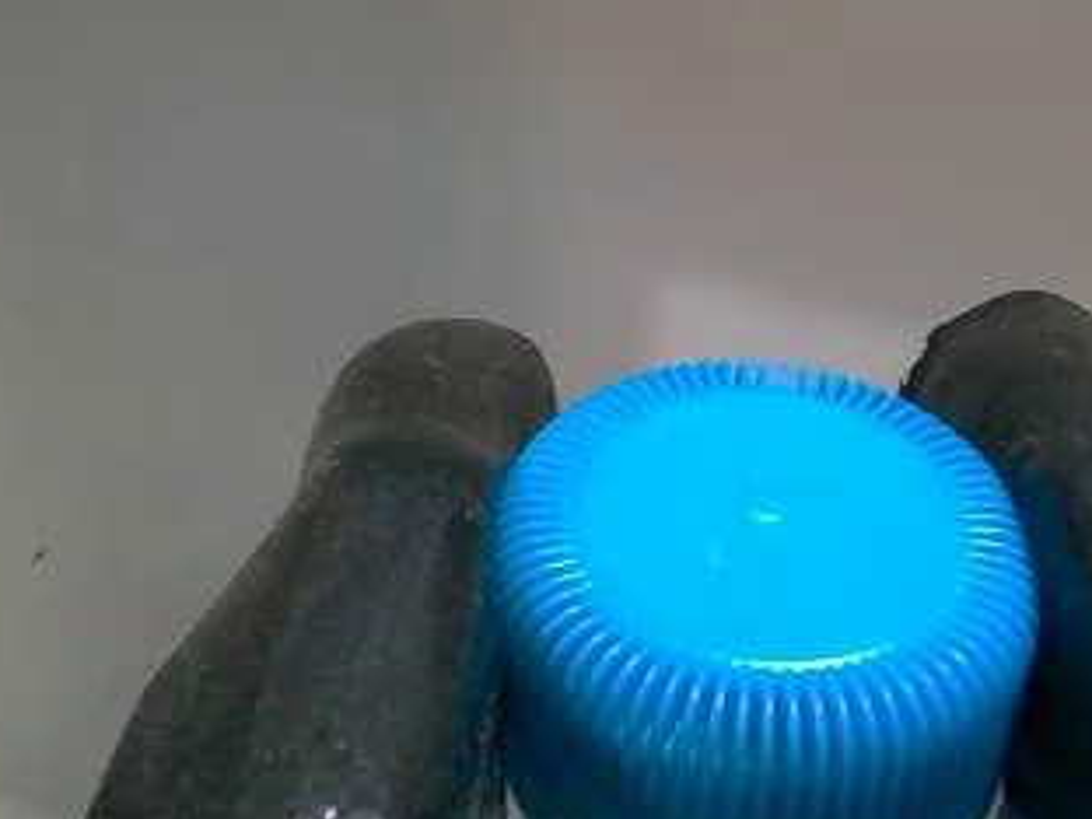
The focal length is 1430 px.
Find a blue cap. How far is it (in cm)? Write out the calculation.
Position in the image: (764, 572)
Edges: (505, 651), (1030, 651)
Span in pixels = 1030 - 505 = 525 px
Real span ~ 2.6 cm
Distance from the camera = focal length * real span / span in pixels = 1430 * 2.6 / 525 = 7.1 cm
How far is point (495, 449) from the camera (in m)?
0.079
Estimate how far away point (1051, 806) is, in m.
0.070
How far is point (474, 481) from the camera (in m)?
0.074
